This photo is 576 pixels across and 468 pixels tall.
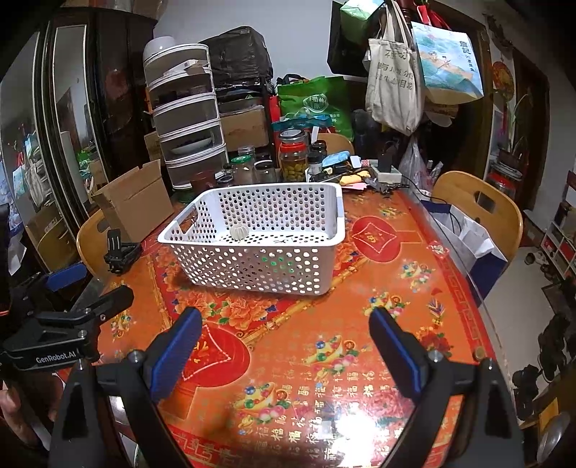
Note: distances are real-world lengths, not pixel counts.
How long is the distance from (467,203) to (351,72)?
2.440ft

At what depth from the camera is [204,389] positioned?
25.2cm

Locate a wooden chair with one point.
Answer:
(478, 205)

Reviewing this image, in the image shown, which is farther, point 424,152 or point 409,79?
point 424,152

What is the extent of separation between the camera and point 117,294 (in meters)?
0.13

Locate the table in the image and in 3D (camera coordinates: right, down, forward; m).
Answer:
[396, 252], at (0.236, 0.011, 0.427)

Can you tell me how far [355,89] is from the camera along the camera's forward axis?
100.2 centimetres

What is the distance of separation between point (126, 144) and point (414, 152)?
1442 mm

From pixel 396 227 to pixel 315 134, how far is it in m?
0.76

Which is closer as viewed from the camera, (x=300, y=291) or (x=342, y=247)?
(x=300, y=291)

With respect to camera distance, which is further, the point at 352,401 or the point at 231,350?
the point at 231,350

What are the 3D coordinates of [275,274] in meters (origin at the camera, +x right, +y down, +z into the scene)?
(-0.015, 0.041, 0.327)

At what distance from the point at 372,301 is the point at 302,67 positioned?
1422mm

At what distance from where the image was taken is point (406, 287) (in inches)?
13.82

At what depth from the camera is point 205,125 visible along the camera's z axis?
0.62 metres

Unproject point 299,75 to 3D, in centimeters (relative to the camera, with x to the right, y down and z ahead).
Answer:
(8.9, -108.6, 108.9)

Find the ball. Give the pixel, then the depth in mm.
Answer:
(238, 232), 491 mm

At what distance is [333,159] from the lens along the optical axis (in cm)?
69.7

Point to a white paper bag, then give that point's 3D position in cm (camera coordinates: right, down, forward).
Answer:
[468,234], at (58.5, -4.1, 52.8)

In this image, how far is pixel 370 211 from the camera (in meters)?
0.56

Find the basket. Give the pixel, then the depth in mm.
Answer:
[259,266], 318 mm

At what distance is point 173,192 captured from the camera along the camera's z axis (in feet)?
2.82
